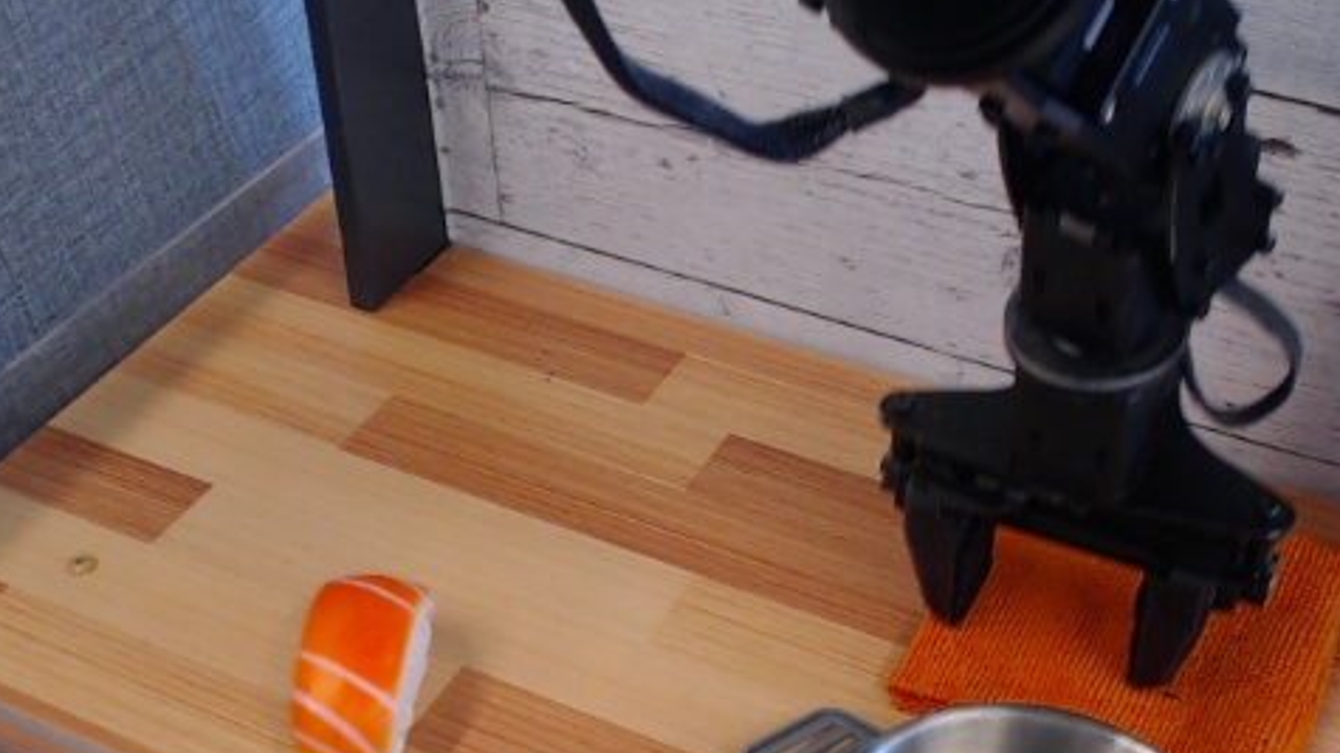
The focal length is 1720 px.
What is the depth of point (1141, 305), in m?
0.359
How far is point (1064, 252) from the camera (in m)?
0.356
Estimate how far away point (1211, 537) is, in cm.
41.0
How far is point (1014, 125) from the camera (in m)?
0.349
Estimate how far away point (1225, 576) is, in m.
0.414
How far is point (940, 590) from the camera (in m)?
0.459
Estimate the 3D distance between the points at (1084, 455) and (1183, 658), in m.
0.068
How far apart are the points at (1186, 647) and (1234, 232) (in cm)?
11.3
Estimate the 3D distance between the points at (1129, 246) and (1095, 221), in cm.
1.0
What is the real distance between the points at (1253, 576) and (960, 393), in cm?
8.5
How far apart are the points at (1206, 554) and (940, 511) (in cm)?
6.6
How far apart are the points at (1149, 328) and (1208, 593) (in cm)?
7.3
